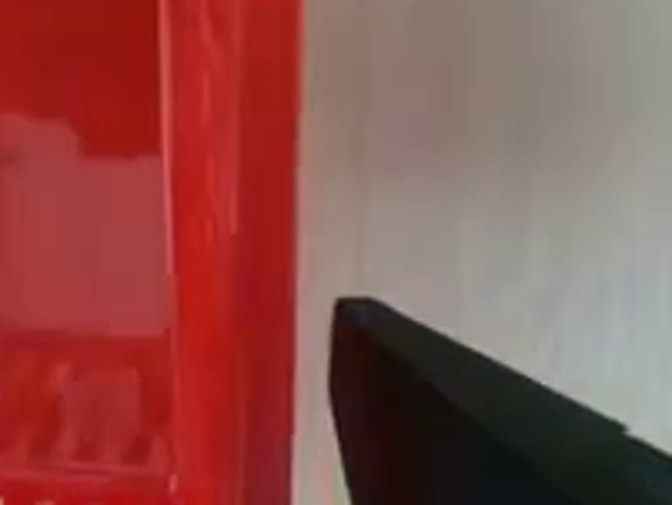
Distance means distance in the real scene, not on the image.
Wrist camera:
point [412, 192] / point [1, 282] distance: 5.8cm
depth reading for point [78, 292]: 15.2cm
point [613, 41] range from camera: 14.0cm
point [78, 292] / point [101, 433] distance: 2.4cm
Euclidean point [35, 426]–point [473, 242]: 6.8cm
